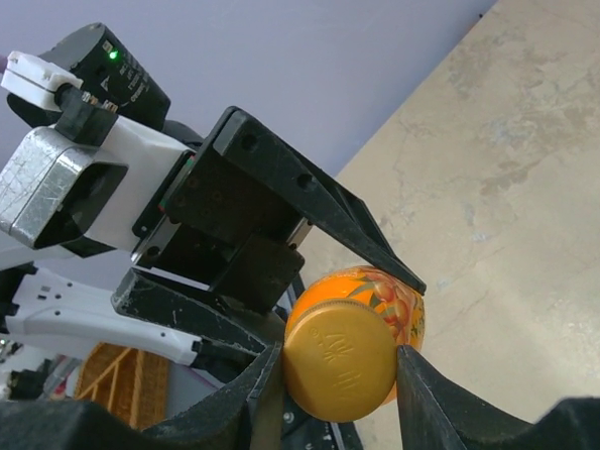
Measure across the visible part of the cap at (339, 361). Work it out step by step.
True span ≈ 3.7 cm
Edge pixels: (339, 299), (339, 421)
Span in the image = 421 − 299 = 122 px
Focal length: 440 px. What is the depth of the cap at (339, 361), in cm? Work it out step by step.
Distance from the camera = focal length × true span / span in the image = 440 × 3.7 / 122 = 13.3 cm
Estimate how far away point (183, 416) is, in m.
0.080
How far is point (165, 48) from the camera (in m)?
0.610
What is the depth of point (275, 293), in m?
0.274
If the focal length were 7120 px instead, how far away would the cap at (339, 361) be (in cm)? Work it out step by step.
Distance from the camera = focal length × true span / span in the image = 7120 × 3.7 / 122 = 215.9 cm
